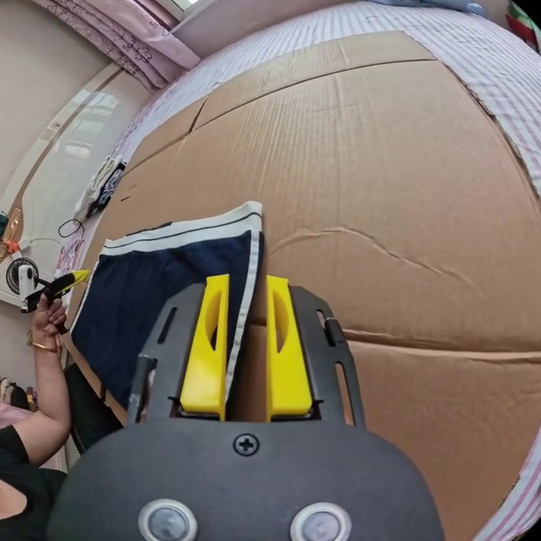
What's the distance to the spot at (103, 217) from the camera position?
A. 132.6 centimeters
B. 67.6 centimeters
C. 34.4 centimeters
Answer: A. 132.6 centimeters
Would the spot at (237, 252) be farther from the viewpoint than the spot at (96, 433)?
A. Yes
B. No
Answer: B. No
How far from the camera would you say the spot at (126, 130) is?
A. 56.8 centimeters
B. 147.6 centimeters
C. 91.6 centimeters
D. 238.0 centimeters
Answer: D. 238.0 centimeters
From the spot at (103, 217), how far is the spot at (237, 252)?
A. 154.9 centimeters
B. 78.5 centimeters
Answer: A. 154.9 centimeters
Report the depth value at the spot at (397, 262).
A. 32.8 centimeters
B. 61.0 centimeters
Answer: A. 32.8 centimeters
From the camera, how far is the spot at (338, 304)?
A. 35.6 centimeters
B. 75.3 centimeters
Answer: A. 35.6 centimeters
